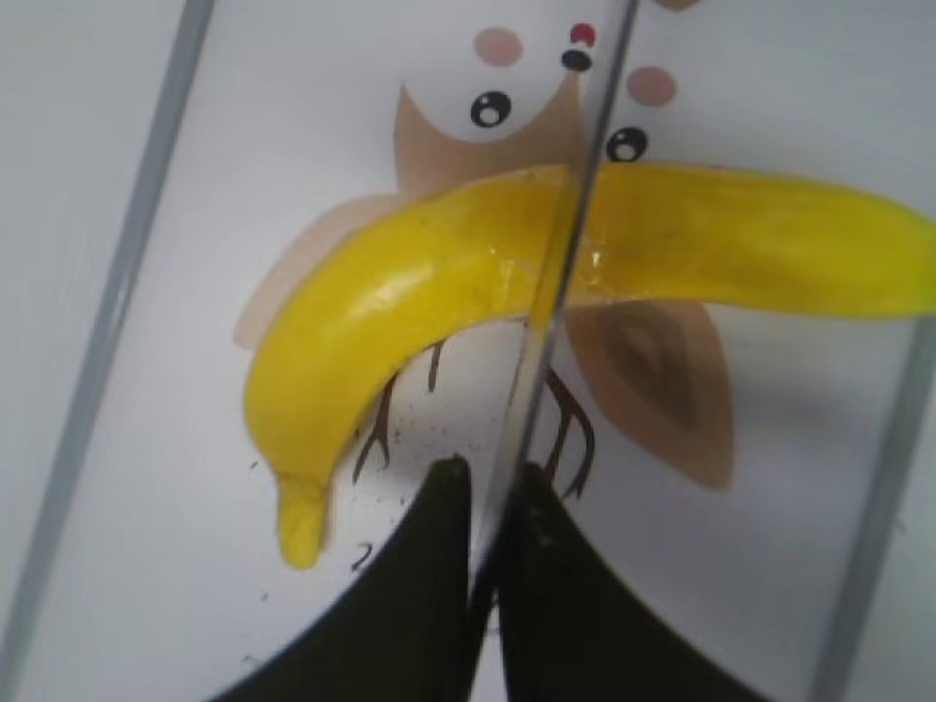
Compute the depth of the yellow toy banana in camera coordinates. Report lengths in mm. 158
